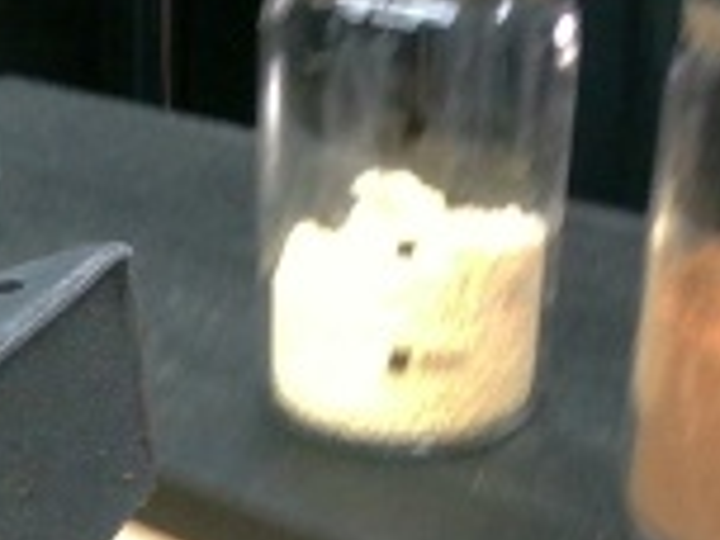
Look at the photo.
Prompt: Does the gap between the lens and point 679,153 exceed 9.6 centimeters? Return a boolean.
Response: True

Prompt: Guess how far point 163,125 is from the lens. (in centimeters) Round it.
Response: Close to 42 centimeters.

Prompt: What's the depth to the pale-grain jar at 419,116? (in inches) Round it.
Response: Looks like 7 inches.

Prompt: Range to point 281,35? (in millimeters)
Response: Its depth is about 181 millimeters.

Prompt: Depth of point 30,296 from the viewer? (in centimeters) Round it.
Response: The camera is 8 centimeters from point 30,296.

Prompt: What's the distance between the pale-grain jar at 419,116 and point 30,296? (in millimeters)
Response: ~97 millimeters

